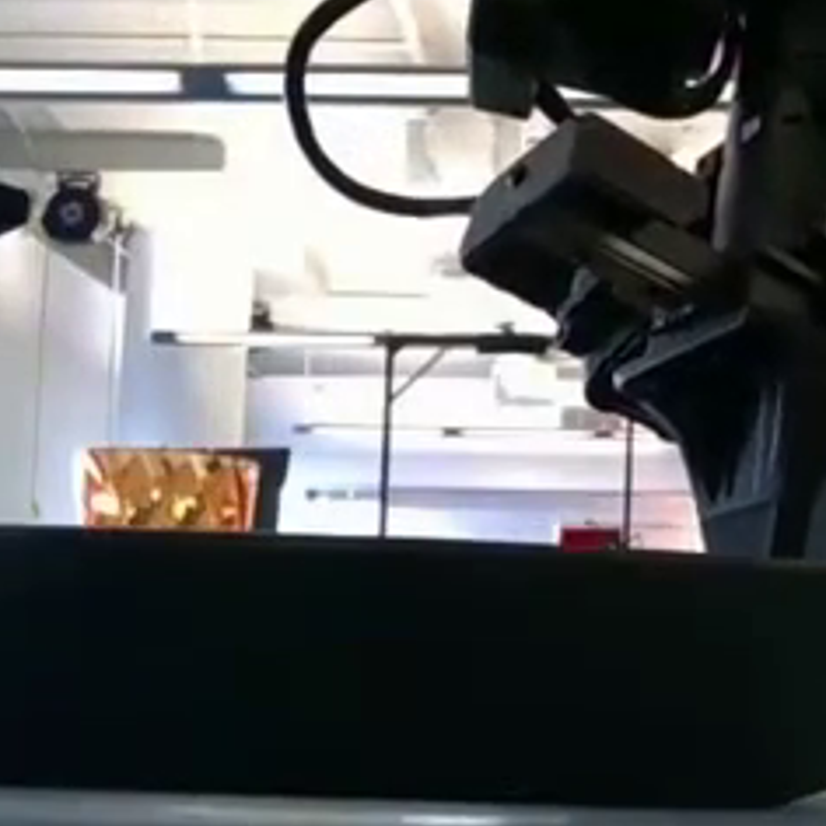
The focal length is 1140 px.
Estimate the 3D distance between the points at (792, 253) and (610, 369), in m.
0.081
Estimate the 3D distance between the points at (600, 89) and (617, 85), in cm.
0.6
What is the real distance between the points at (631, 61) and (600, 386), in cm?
9.4
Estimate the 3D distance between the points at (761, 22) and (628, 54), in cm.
3.9
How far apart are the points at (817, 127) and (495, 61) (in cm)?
9.4
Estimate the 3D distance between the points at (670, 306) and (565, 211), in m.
0.050
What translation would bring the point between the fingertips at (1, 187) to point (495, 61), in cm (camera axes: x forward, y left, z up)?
-4.9, -16.4, 2.2
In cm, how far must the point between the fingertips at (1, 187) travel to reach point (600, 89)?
19.9
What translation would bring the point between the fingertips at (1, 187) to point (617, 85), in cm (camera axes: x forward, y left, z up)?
-4.7, -19.8, 1.5
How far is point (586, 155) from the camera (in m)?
0.235
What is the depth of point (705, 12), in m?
0.305
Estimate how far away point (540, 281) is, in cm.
28.9
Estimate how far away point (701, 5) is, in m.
0.305
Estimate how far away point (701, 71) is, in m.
0.327
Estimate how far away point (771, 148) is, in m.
0.297
